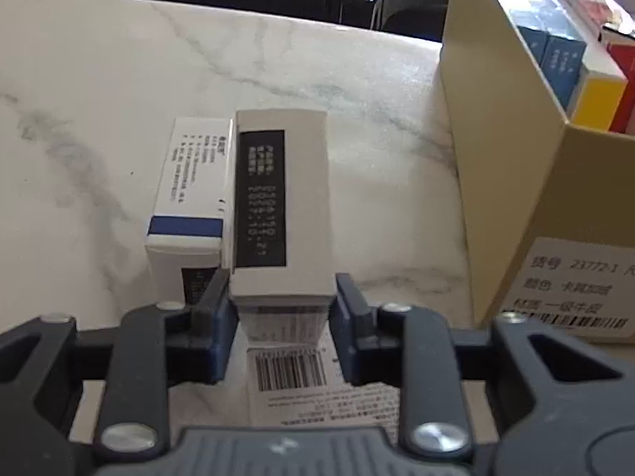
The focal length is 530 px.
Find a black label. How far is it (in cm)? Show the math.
Position in the image: (263, 245)
Edge pixels: (235, 198), (285, 198)
Size in pixels = 285 - 235 = 50 px
Physical size ≈ 1.2 cm
Depth = focal length * physical size / size in pixels = 530 * 1.2 / 50 = 12.7 cm
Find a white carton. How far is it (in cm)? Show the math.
Position in the image: (282, 286)
Edge pixels: (234, 227), (330, 227)
Size in pixels = 330 - 234 = 96 px
Physical size ≈ 2.2 cm
Depth = focal length * physical size / size in pixels = 530 * 2.2 / 96 = 12.1 cm
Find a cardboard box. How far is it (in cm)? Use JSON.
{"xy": [602, 235], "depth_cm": 17.2}
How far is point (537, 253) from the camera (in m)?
0.183
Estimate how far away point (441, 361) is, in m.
0.080
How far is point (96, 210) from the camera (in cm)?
27.5
